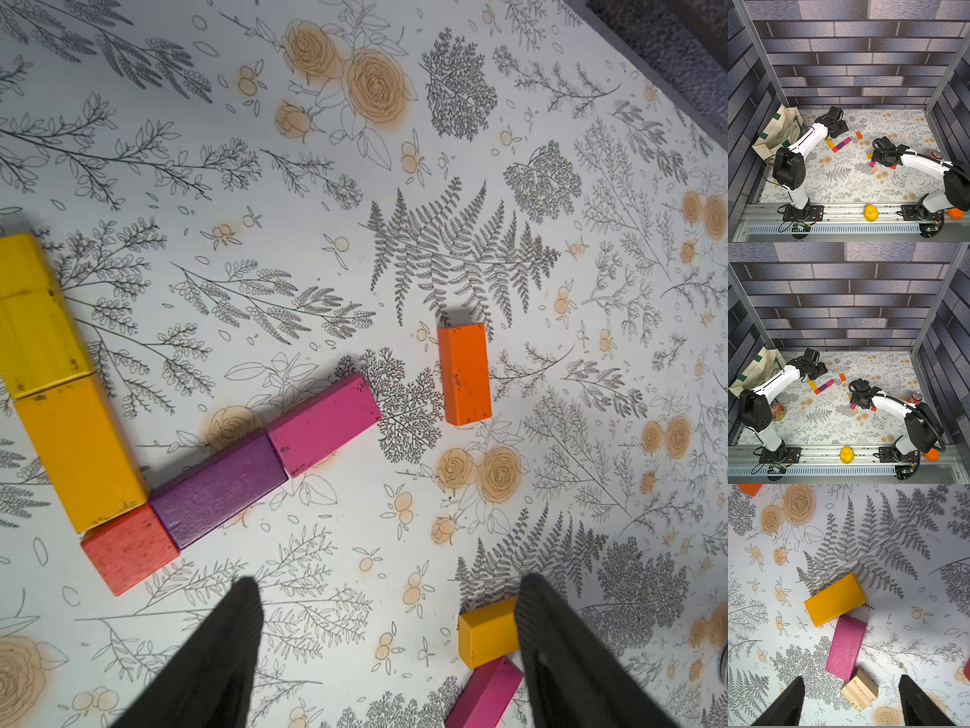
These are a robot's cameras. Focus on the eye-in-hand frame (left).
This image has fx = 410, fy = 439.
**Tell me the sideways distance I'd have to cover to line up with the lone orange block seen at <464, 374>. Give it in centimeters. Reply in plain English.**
For the fingers to line up with the lone orange block seen at <464, 374>, the hand should shift 5.2cm right.

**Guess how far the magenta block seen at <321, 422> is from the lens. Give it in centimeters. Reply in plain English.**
The z-distance from the camera to the magenta block seen at <321, 422> is 22.5cm.

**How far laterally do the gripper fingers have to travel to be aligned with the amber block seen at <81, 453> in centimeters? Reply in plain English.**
The TCP must translate sideways to align with the amber block seen at <81, 453>, by 13.3cm left.

